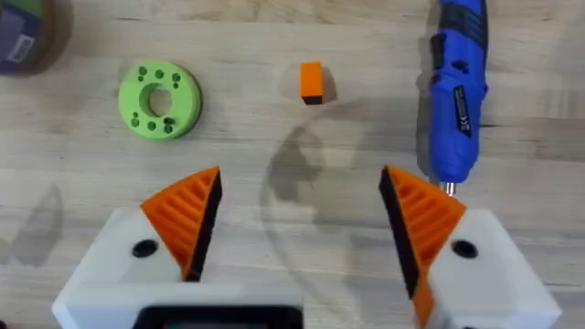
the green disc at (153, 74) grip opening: 9 cm
